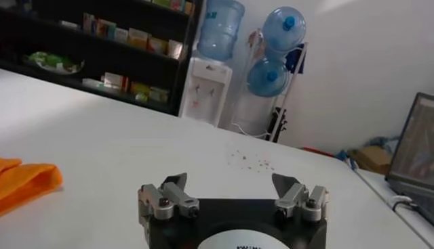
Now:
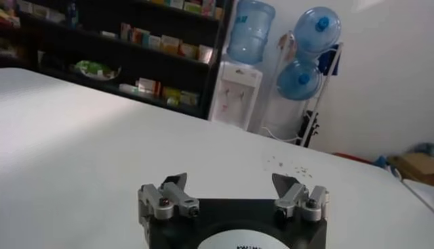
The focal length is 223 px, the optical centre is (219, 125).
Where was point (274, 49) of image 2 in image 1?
[243, 46]
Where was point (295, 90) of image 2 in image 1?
[264, 87]
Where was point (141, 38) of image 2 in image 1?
[106, 30]
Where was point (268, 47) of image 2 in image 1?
[238, 44]
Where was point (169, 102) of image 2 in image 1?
[137, 98]
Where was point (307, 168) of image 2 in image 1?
[269, 161]
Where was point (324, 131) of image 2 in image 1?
[291, 127]
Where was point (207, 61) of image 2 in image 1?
[176, 57]
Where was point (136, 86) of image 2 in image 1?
[102, 81]
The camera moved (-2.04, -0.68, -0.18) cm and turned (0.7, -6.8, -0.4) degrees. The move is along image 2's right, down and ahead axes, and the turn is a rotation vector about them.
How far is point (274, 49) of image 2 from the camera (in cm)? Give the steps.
Match in image 1: (243, 46)
Lens distortion: small
With the camera's turn undone = (243, 46) rotated by (-0.7, 6.8, 0.4) degrees = (271, 48)
Disparity in x = 271 - 274 = -3 px, too small to triangulate
Estimated depth: about 178.5 cm
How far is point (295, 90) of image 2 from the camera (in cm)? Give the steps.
Match in image 1: (264, 87)
Lens distortion: small
With the camera's turn undone = (264, 87) rotated by (-0.7, 6.8, 0.4) degrees = (293, 89)
Disparity in x = 293 - 295 = -2 px, too small to triangulate
Estimated depth: about 144.9 cm
